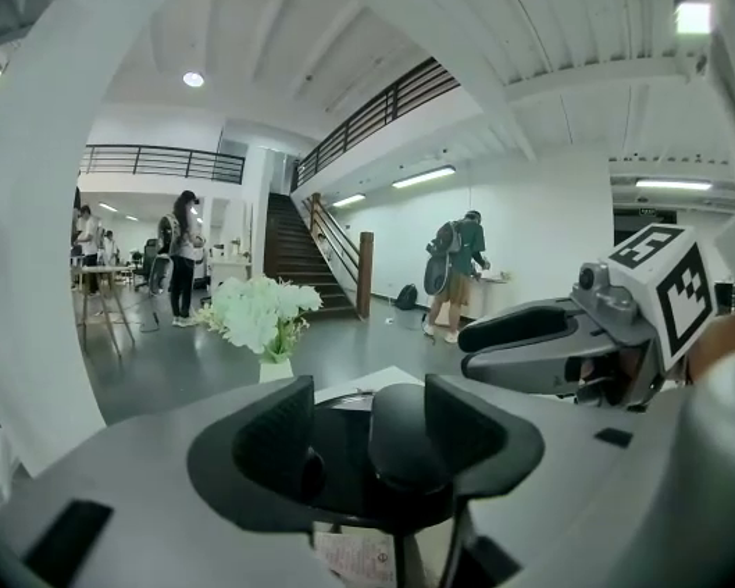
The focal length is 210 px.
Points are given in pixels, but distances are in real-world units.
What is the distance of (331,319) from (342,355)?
1059mm

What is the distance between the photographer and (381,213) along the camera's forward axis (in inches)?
177.72

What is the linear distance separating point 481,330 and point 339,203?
523.1 cm

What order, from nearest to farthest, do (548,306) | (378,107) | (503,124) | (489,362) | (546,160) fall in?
(489,362) → (548,306) → (503,124) → (546,160) → (378,107)

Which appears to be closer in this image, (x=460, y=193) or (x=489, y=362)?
(x=489, y=362)

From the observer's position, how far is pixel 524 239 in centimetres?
237.6

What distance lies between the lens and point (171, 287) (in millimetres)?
2073

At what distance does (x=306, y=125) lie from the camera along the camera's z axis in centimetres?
530.9

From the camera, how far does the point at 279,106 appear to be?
469.9 cm

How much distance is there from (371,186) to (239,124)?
4814mm

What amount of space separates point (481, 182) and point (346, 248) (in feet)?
8.242

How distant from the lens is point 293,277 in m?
3.235

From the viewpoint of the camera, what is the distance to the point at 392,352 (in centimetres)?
209.7

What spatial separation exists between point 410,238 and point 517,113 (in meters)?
2.705

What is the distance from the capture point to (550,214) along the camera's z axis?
2066 mm

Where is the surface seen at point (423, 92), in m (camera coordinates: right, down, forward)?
(0.730, -2.593, 1.971)

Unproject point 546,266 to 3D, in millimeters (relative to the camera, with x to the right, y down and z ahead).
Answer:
(2287, -308, 2187)

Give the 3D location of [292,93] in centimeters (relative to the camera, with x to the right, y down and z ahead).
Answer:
(-235.8, -613.1, 463.1)

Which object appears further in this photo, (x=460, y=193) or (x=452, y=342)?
(x=460, y=193)

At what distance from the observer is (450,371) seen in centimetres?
171.6

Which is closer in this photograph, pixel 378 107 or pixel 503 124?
pixel 503 124

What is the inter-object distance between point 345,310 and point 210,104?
6.970 meters

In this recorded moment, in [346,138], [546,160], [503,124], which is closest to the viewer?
[503,124]
